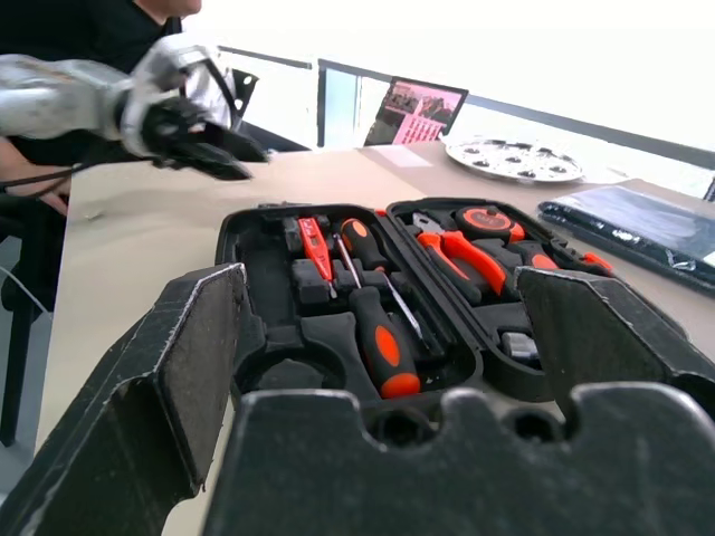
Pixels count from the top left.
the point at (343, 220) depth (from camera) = 42.9 centimetres
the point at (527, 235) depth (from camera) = 42.4 centimetres
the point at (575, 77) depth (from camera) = 91.1 centimetres
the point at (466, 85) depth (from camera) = 114.2 centimetres
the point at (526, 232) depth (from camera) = 42.6 centimetres
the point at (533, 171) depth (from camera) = 65.7 centimetres
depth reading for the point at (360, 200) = 53.6 centimetres
